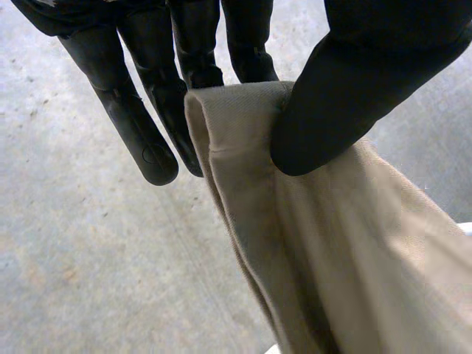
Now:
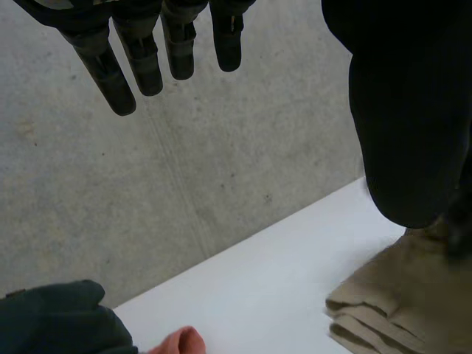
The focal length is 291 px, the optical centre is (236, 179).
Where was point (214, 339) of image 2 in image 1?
out of view
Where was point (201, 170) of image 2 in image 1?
[231, 275]
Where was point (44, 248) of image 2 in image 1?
out of view
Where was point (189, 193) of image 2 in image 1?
[224, 301]
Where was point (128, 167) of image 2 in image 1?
[164, 288]
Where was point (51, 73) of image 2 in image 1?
[86, 216]
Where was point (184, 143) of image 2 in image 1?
[211, 252]
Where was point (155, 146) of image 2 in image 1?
[185, 262]
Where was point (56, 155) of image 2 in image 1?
[97, 293]
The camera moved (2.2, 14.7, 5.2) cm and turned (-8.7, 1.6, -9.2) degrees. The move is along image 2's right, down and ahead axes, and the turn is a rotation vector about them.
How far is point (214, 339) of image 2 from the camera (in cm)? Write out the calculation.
Match in image 1: out of view, so can't triangulate
Depth ~ 37.8 cm
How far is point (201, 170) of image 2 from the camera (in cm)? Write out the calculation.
Match in image 1: (231, 275)
Lens distortion: small
With the camera's turn undone = (231, 275) rotated by (8.7, -1.6, 9.2) degrees = (212, 226)
Disparity in y = 226 - 170 = 56 px
Pixels from centre = 226 - 179 = 47 px
Depth = (focal length * move down - pixels from centre * move ahead) / disparity = (291 * 14.7 - 47 * 5.2) / 56 = (4277.7 - 244.4) / 56 = 4033.3 / 56 = 72.0 cm
